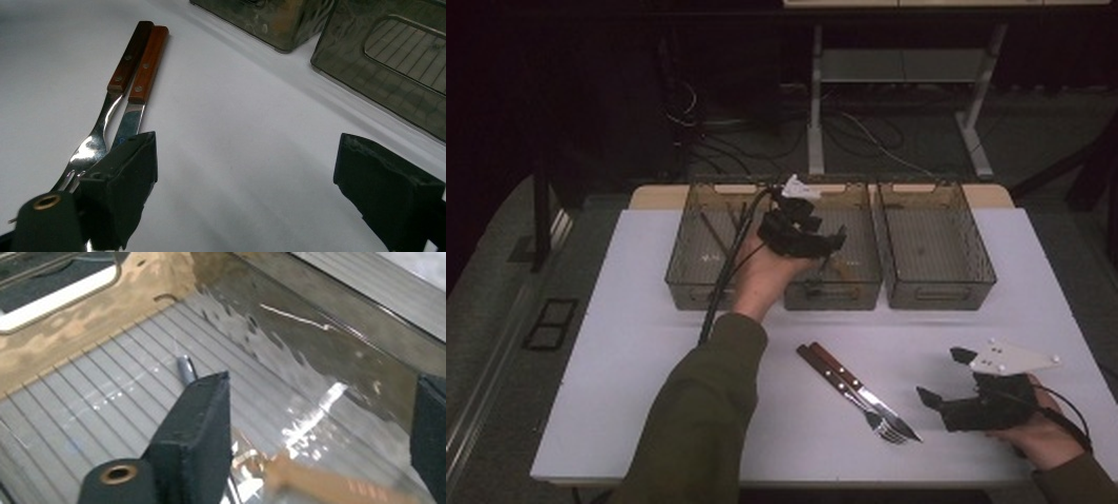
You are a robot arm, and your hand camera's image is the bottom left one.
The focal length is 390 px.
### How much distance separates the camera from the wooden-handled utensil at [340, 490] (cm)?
Somewhere near 21 cm.

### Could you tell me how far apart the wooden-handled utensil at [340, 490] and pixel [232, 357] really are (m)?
I'd say 0.11 m.

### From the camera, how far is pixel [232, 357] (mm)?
It's about 274 mm away.

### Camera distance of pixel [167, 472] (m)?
Depth: 0.07 m.

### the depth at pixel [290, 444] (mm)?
Its depth is about 231 mm.

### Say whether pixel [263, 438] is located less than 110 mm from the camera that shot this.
No

